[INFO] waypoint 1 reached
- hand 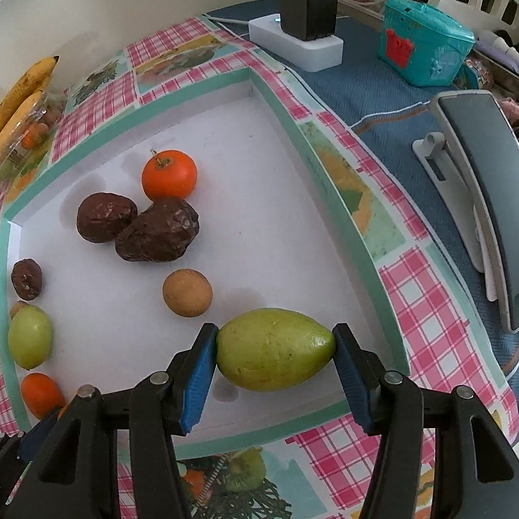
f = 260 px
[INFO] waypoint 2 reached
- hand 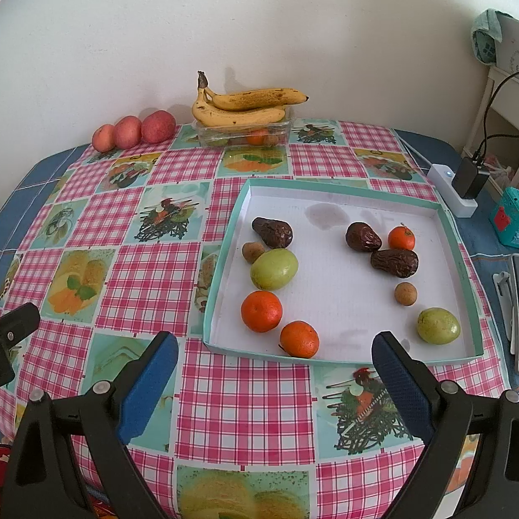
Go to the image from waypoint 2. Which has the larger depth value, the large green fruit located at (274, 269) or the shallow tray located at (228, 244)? The shallow tray sits farther back.
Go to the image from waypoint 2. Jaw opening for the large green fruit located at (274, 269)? My estimate is 49 mm.
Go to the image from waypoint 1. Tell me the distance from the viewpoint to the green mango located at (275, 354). That's 96 mm.
